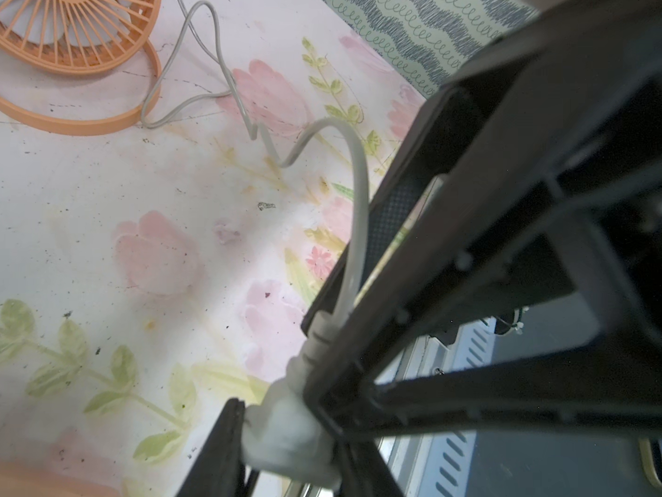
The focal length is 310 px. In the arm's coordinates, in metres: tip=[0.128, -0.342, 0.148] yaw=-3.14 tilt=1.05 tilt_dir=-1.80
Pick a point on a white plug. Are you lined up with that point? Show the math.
White plug: pixel (285, 436)
Spot straight below the gripper: (287, 415)
Gap right in the image ≈ -0.008 m
Gap up in the image ≈ -0.005 m
Image right, in the arm's axes = (cos(yaw), sin(yaw)) = (cos(-3.14), sin(-3.14)) = (-1.000, -0.002)
Image up, in the arm's axes = (-sin(yaw), cos(yaw)) = (0.002, -1.000)
Move = gap right · image right + gap up · image up = -0.008 · (-1.000, -0.002) + (-0.005) · (0.002, -1.000) = (0.008, 0.005) m
New position = tip + move = (0.128, -0.342) + (0.008, 0.005) = (0.136, -0.337) m
Distance to move = √(0.008² + 0.005²) = 0.009 m
Lined up (within 0.02 m)? 0.009 < 0.02, so yes
